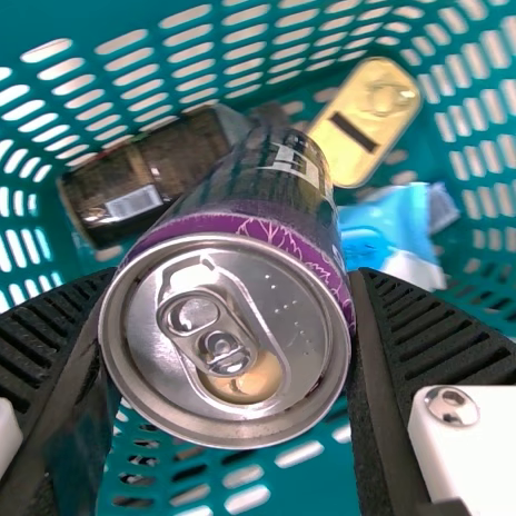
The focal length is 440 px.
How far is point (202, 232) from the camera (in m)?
0.09
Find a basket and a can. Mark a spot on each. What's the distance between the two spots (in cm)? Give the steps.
Basket: at (38, 73), depth ≈ 20.5 cm
Can: at (115, 196), depth ≈ 28.4 cm
Gap across the image ≈ 5.1 cm
Depth gap = 28.4 - 20.5 = 7.9 cm
Total distance = √(gap across the image² + depth gap²) = √(5.1² + 7.9²) = 9.4 cm
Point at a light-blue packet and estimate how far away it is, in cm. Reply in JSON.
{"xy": [386, 229], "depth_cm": 30.4}
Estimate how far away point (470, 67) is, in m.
0.30
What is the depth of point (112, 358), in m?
0.10
